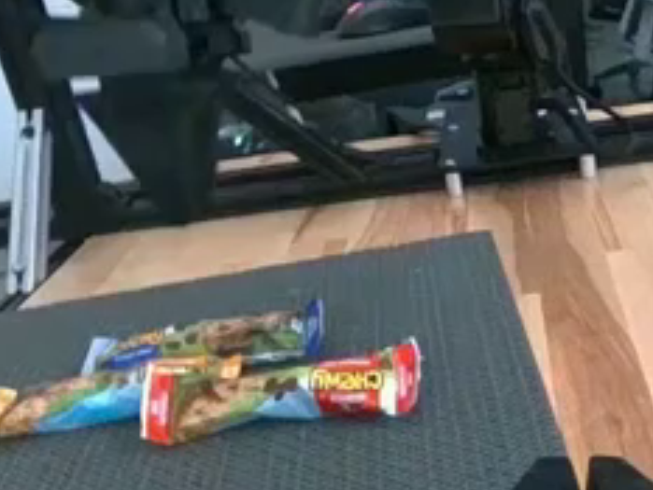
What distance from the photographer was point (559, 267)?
56.2cm

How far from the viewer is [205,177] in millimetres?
501

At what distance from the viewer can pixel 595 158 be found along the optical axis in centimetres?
71.7

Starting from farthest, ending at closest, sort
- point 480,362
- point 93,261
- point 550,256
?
1. point 93,261
2. point 550,256
3. point 480,362

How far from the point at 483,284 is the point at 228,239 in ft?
0.85

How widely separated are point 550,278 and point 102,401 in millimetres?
268

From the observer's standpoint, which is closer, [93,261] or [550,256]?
[550,256]

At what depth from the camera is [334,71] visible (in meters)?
1.13

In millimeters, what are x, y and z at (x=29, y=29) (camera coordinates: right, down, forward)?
(-222, -163, 761)

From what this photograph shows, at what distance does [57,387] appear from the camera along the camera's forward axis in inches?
19.72

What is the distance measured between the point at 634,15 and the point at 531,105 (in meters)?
2.69

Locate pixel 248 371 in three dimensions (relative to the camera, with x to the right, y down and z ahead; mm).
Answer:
(-39, 66, 477)

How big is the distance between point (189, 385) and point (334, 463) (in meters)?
0.09

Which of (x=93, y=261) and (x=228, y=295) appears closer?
(x=228, y=295)

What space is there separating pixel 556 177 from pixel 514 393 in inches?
13.54

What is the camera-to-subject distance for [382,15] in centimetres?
117.2

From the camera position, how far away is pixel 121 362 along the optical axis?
1.660ft

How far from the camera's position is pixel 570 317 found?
1.617ft

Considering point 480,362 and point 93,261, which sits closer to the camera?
point 480,362

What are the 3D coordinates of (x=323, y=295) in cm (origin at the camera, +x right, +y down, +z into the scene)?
(0.0, 3.3, 58.6)

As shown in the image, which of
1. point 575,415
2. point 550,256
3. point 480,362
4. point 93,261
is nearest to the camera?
point 575,415

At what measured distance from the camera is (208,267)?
686 mm

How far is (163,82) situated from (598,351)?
0.812 ft
